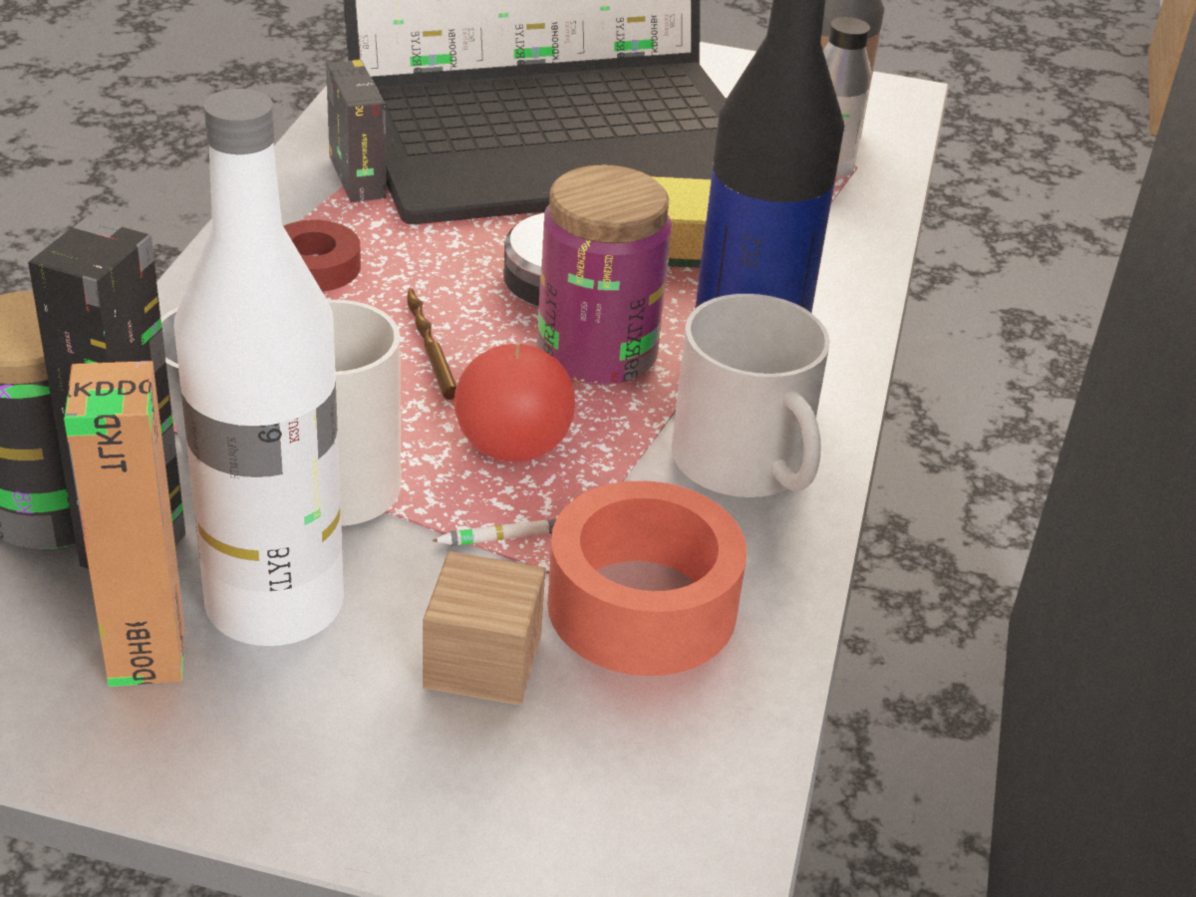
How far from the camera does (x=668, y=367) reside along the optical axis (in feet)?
3.690

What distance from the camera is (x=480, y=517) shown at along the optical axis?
99.3 cm

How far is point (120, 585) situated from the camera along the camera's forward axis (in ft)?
2.722

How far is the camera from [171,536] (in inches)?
33.80

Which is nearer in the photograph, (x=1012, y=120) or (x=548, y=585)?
(x=548, y=585)

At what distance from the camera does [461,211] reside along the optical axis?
1248 millimetres

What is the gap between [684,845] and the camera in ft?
2.679

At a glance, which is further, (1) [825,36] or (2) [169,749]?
(1) [825,36]

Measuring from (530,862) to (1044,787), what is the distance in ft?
2.228

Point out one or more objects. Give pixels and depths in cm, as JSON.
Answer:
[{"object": "box", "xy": [356, 131], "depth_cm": 122.8}, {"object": "block", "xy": [482, 628], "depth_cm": 85.0}]

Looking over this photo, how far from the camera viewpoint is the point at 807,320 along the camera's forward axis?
40.39 inches

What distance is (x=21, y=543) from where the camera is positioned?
940 mm

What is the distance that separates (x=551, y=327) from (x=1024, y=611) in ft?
2.760

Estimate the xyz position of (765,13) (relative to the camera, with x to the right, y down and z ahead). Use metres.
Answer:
(0.309, -0.801, 3.093)

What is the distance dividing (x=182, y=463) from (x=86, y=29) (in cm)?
207.1

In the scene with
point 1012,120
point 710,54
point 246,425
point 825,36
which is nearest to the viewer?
point 246,425

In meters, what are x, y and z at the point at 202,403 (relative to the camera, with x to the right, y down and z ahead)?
(-0.190, -0.022, 0.809)

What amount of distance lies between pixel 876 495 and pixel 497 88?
32.59 inches
